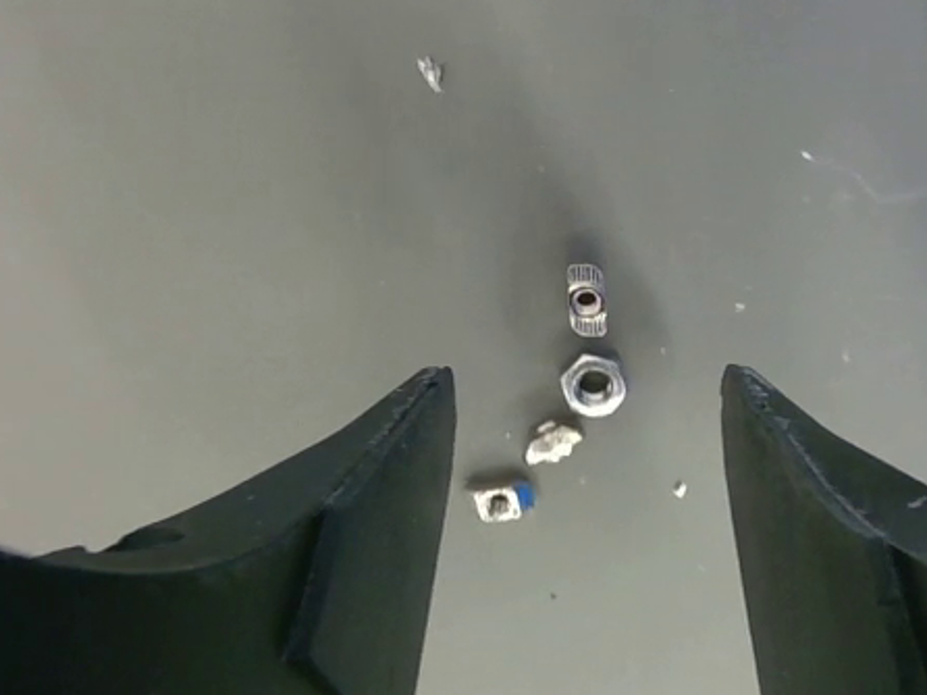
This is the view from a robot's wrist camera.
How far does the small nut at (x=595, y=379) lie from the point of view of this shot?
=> The small nut at (x=595, y=379) sits about 179 millimeters away.
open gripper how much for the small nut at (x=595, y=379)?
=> Approximately 14 millimeters.
